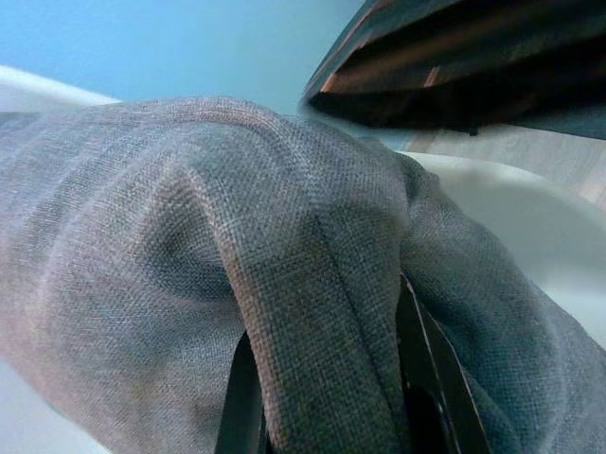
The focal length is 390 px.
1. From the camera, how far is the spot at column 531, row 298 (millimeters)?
approx. 99 mm
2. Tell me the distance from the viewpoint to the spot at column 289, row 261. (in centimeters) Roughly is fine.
approx. 6 cm
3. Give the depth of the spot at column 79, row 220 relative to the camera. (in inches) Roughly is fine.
approx. 3 in
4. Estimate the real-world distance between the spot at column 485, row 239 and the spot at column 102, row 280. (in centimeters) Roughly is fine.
approx. 10 cm
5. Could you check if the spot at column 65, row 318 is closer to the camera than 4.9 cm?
no
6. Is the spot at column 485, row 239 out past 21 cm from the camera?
no
